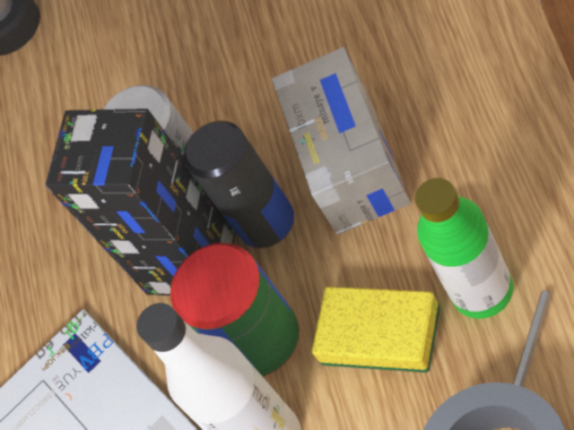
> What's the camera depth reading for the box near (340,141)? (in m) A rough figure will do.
It's roughly 1.3 m from the lens.
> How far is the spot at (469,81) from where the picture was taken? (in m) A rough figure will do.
About 1.4 m.
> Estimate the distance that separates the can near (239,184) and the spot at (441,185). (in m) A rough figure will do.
About 0.2 m.
